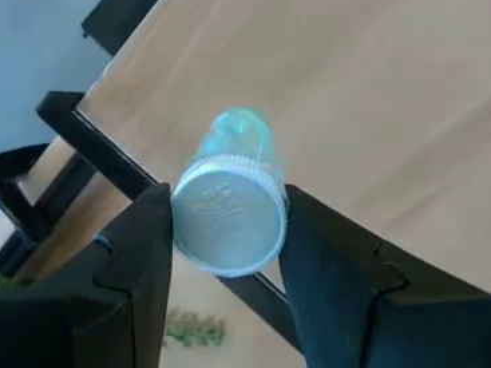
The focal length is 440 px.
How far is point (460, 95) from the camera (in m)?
0.174
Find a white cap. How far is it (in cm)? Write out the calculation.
Location: (229, 200)
Opposite edges: (228, 155), (228, 276)
Apparent size = 276 - 155 = 121 px
Real size ~ 2.8 cm
Distance = focal length * real size / apparent size = 440 * 2.8 / 121 = 10.2 cm
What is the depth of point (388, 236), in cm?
18.3
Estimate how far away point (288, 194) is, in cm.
9.7
